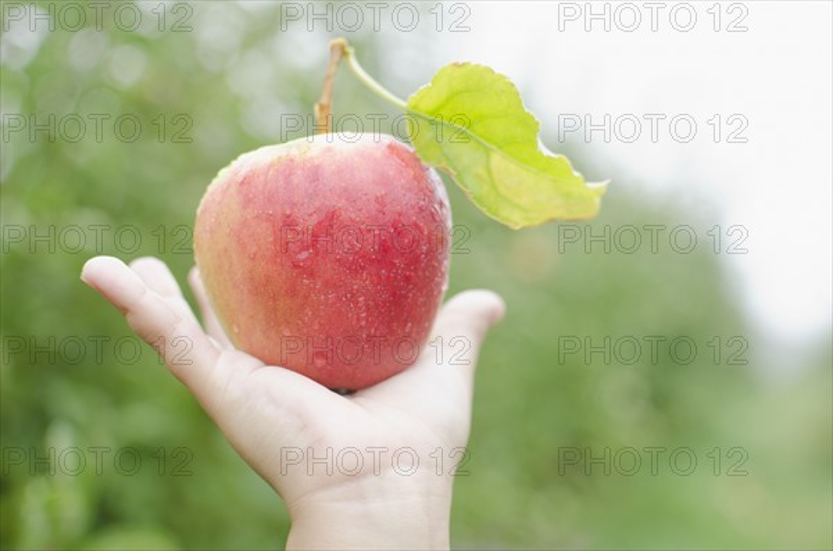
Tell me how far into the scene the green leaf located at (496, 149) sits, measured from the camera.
0.413 m from the camera.
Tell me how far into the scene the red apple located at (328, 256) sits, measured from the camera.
0.407 m from the camera.
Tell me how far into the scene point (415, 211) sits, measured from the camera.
0.412 m from the camera.
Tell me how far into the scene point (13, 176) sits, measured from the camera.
0.504 m from the camera.
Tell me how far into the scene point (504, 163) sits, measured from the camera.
0.414 m from the camera.
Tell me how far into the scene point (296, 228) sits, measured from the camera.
0.403 m from the camera.
